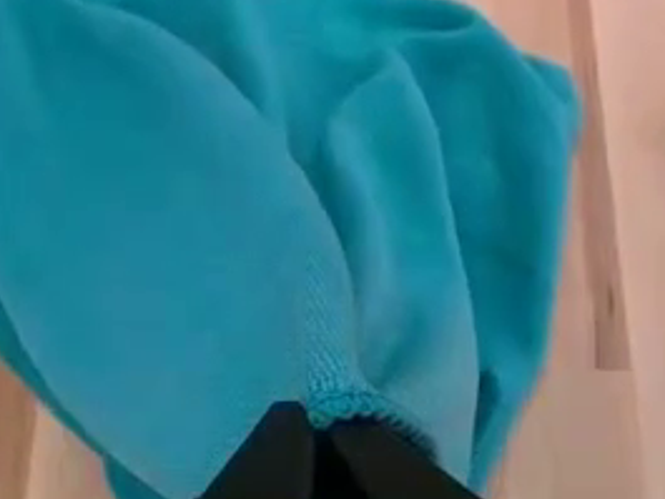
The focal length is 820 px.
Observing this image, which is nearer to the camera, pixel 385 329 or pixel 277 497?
pixel 277 497

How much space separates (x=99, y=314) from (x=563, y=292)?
0.547 feet

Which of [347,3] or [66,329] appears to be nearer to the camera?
[66,329]

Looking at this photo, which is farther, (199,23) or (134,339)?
(199,23)

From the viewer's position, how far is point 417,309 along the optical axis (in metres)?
0.271

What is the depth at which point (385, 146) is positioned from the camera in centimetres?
30.4

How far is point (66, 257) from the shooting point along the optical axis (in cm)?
28.9

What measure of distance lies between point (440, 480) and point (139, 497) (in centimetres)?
23.1

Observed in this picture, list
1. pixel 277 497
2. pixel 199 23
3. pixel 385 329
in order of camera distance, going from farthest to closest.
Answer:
pixel 199 23
pixel 385 329
pixel 277 497

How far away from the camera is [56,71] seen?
324mm

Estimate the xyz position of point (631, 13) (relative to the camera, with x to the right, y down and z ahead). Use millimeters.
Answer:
(118, -94, 348)

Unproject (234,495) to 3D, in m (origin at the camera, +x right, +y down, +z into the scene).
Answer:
(-0.009, 0.023, 0.074)

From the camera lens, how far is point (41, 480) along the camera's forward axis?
0.301 metres

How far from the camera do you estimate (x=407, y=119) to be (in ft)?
1.007

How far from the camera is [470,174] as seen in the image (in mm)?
314

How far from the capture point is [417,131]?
0.305 m

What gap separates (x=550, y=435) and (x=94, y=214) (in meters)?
0.179

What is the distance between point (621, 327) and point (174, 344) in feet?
0.517

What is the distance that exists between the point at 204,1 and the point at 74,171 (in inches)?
3.57

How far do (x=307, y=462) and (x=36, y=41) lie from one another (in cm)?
29.9

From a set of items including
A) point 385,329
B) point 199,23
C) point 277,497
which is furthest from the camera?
point 199,23

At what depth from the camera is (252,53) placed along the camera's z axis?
31.8 centimetres

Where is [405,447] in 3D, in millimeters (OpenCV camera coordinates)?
(8, 22, 90)
